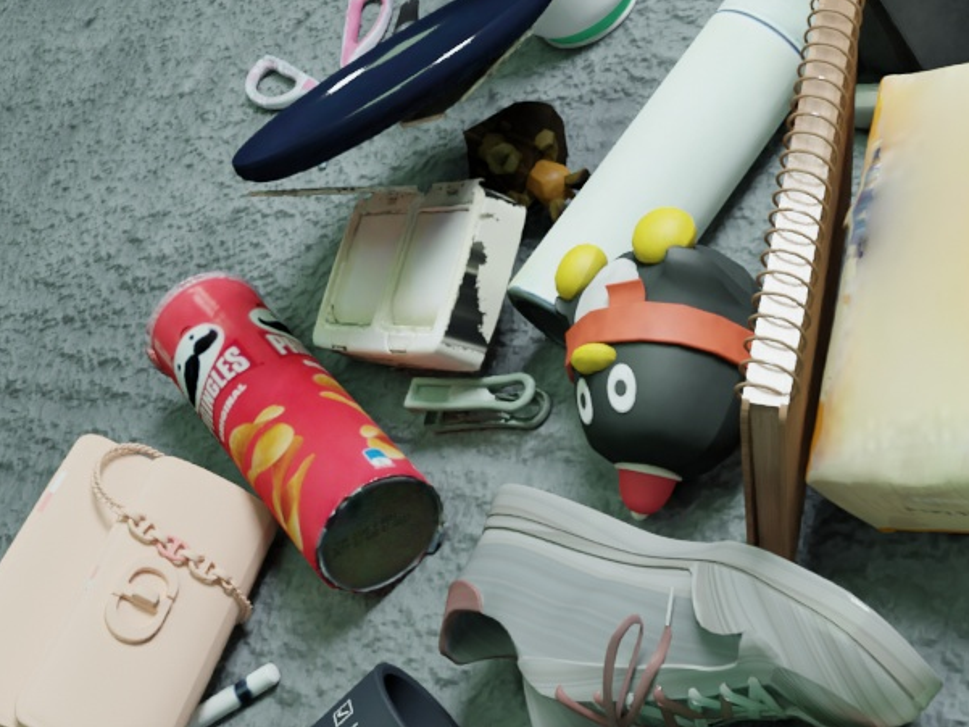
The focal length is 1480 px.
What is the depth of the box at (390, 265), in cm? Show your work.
Edges: (250, 193), (501, 196)
Real size parallel to the image plane ≈ 13.6 cm
Size in the image = √((501 − 250)² + (196 − 193)²) = 251 px
Distance from the camera = focal length × real size ÷ size in the image = 1480 × 13.6 ÷ 251 = 80.2 cm
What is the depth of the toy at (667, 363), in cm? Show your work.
Edges: (657, 207), (657, 512)
Real size parallel to the image plane ≈ 14.0 cm
Size in the image = 512 − 207 = 305 px
Distance from the camera = focal length × real size ÷ size in the image = 1480 × 14.0 ÷ 305 = 67.9 cm
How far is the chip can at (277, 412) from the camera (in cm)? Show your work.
Edges: (168, 292), (413, 570)
Real size parallel to the image plane ≈ 19.9 cm
Size in the image = √((413 − 168)² + (570 − 292)²) = 371 px
Distance from the camera = focal length × real size ÷ size in the image = 1480 × 19.9 ÷ 371 = 79.4 cm
